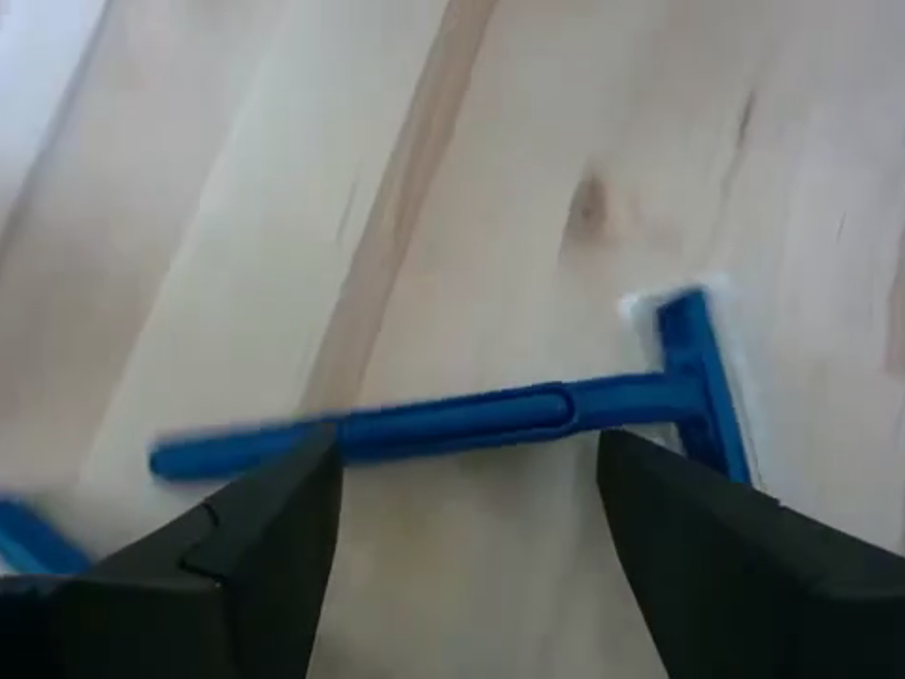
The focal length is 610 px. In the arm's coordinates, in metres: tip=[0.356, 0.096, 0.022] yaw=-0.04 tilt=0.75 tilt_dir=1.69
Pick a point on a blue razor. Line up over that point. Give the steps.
Blue razor: at (466, 415)
Where the gripper would land: (474, 455)
Gap right in the picture ≈ -0.001 m
Gap up in the picture ≈ 0.006 m
Picture right, in the arm's axes = (cos(yaw), sin(yaw)) = (cos(-0.04), sin(-0.04)) = (0.999, -0.040)
Picture up, in the arm's axes = (-sin(yaw), cos(yaw)) = (0.040, 0.999)
Move = gap right * picture right + gap up * picture up = -0.001 * (0.999, -0.040) + 0.006 * (0.040, 0.999) = (-0.001, 0.006) m
New position = tip + move = (0.356, 0.096) + (-0.001, 0.006) = (0.355, 0.102) m
Distance to move = sqrt((-0.001)^2 + 0.006^2) = 0.006 m
Lined up to begin with (within 0.02 m)? 0.006 < 0.02, so yes
